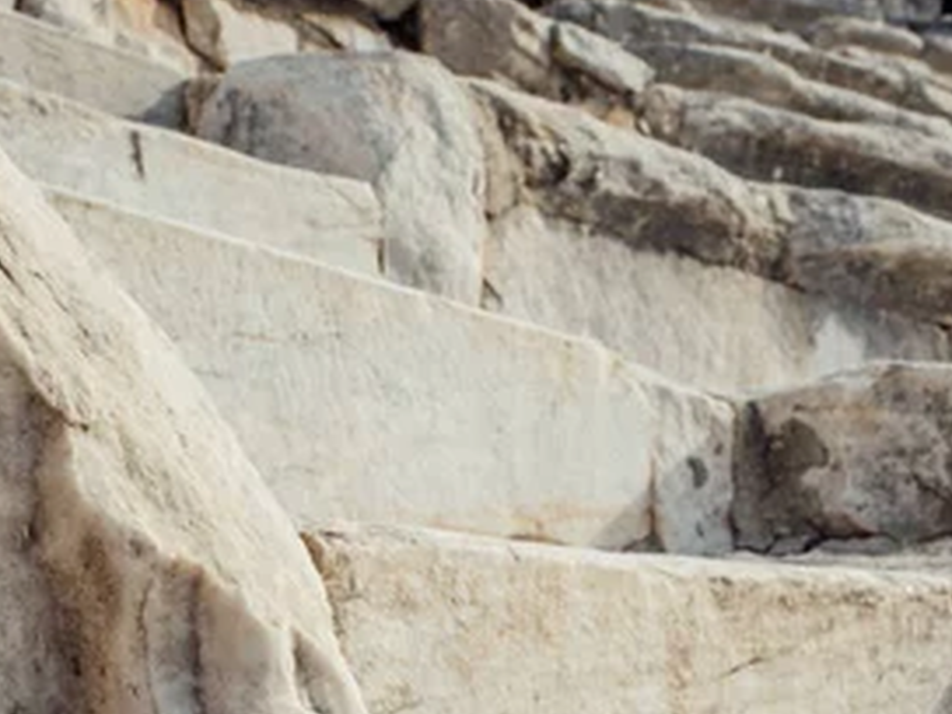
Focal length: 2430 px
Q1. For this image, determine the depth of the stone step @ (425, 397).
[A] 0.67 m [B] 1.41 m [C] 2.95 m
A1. C

